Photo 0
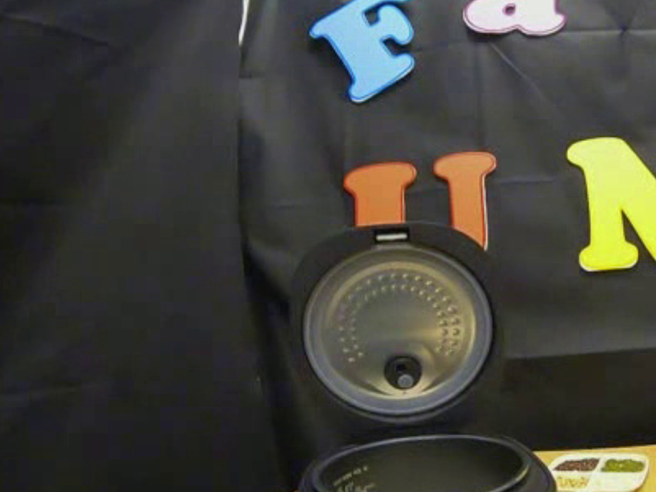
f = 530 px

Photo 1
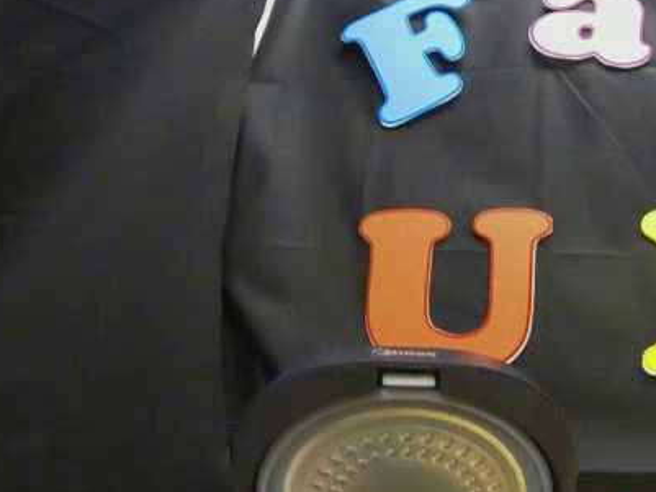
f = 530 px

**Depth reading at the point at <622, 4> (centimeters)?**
76.7

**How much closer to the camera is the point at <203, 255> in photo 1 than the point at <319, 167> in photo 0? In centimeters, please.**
20.8

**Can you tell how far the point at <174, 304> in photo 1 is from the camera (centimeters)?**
89.6

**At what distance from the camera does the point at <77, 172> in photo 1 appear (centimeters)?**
78.5

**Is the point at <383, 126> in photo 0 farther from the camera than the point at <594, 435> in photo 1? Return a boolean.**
True

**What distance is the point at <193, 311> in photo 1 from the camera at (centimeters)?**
92.4

